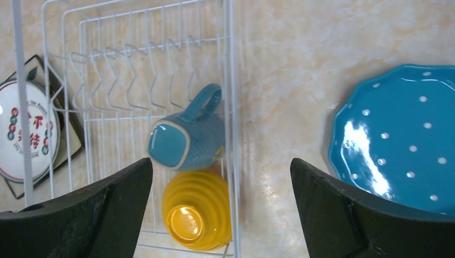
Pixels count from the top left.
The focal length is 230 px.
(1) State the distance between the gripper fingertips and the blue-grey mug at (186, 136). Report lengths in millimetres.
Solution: About 98 mm.
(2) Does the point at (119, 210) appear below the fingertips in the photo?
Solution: Yes.
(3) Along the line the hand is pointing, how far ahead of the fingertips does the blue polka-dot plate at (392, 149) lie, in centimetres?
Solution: About 9.1 cm.
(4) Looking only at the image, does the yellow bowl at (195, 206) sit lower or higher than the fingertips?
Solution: Lower.
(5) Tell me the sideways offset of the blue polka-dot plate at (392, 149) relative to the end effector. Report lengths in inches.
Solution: Right by 8.5 in.
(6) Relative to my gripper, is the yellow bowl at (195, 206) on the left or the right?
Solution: Left.
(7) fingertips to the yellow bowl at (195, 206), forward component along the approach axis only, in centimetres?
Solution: About 3.8 cm.
